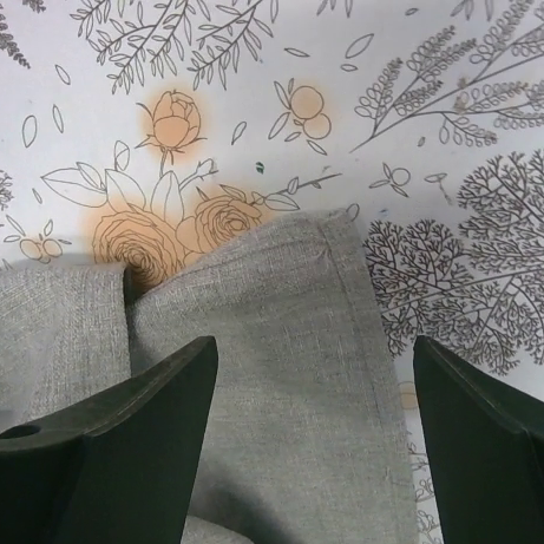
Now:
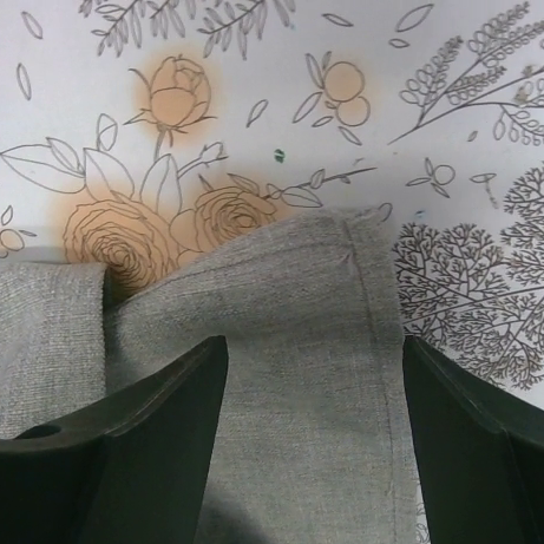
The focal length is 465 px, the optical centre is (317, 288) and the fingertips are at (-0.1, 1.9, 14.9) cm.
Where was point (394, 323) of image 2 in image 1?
[372, 313]
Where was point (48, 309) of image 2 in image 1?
[80, 299]
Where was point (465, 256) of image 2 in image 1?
[429, 249]
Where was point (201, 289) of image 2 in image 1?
[200, 283]
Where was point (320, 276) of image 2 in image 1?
[300, 270]
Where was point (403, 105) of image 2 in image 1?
[358, 118]
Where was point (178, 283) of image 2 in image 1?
[182, 279]
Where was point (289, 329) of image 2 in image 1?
[279, 319]
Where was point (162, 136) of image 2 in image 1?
[165, 156]
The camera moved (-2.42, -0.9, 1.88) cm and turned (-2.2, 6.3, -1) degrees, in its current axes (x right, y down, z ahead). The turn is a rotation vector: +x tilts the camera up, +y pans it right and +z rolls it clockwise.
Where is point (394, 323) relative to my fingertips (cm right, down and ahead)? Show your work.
Same point in image 1: (372, 313)
Lens distortion: small
With the camera's turn undone = (372, 313) rotated by (2.2, -6.3, 1) degrees = (320, 295)
Disparity in x = 320 − 394 = -74 px
Pixels from centre = 320 − 317 = 3 px
Depth = (focal length × move right − pixels from centre × move ahead) ÷ disparity = (465 × (-2.42) − 3 × 1.88) ÷ (-74) = (-1125.3 − 5.64) ÷ (-74) = -1130.94 ÷ (-74) = 15.3 cm
Right of the camera = (x − centre x) × depth ÷ focal length = (394 − 317) × 15.3 ÷ 465 = 2.5 cm
Down from the camera = (y − centre y) × depth ÷ focal length = (323 − 288) × 15.3 ÷ 465 = 1.2 cm
Offset = (right, down, depth) − fingertips = (2.5, 1.2, 15.3) − (-0.1, 1.9, 14.9) = (2.6, -0.7, 0.4) cm
Between the fingers? maybe
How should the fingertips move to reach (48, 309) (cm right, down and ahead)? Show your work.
Same point in image 1: (80, 299)
Lens distortion: small
With the camera's turn undone = (80, 299) rotated by (2.2, -6.3, 1) degrees = (11, 276)
Disparity in x = 11 − 48 = -37 px
Pixels from centre = 11 − 317 = -306 px
Depth = (focal length × move right − pixels from centre × move ahead) ÷ disparity = (465 × (-2.42) − (-306) × 1.88) ÷ (-37) = (-1125.3 − (-575.28)) ÷ (-37) = -550.02 ÷ (-37) = 14.9 cm
Right of the camera = (x − centre x) × depth ÷ focal length = (48 − 317) × 14.9 ÷ 465 = -8.6 cm
Down from the camera = (y − centre y) × depth ÷ focal length = (309 − 288) × 14.9 ÷ 465 = 0.7 cm
Offset = (right, down, depth) − fingertips = (-8.6, 0.7, 14.9) − (-0.1, 1.9, 14.9) = (-8.5, -1.2, 0.0) cm
Between the fingers? no
